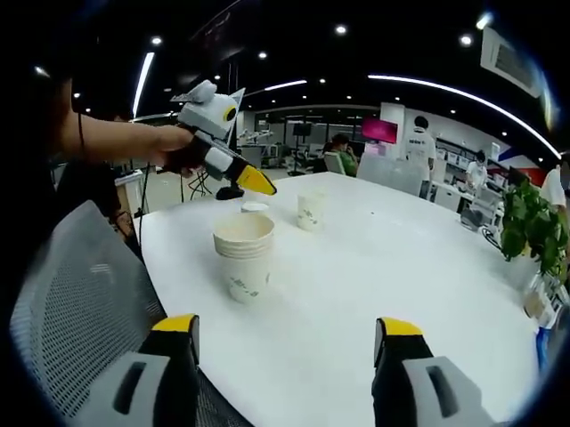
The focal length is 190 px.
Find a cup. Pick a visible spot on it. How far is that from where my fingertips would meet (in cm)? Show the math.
Where the fingertips would meet: at (301, 305), depth ≈ 12.8 cm
Cup: at (242, 235), depth ≈ 24.1 cm
Forward = object depth - fingertip depth = 24.1 - 12.8 = 11.3 cm
Right of the fingertips ≈ -6.7 cm
Down from the fingertips ≈ -4.7 cm
Distance = sqrt(forward^2 + right^2 + down^2) = sqrt(11.3^2 + (-6.7)^2 + (-4.7)^2) = 14.0 cm
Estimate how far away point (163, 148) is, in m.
0.212
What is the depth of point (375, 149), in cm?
266.6
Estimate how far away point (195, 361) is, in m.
0.071
